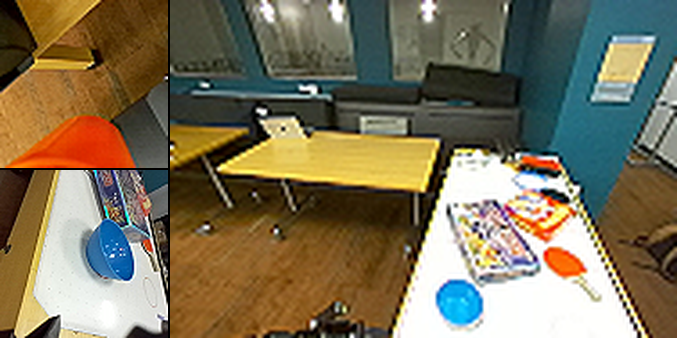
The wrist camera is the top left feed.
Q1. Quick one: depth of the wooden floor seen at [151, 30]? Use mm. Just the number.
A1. 887

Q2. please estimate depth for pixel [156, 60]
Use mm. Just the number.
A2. 879

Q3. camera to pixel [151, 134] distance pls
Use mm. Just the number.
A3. 642

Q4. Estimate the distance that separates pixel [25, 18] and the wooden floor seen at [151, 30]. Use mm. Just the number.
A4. 722

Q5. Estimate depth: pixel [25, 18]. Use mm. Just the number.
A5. 264

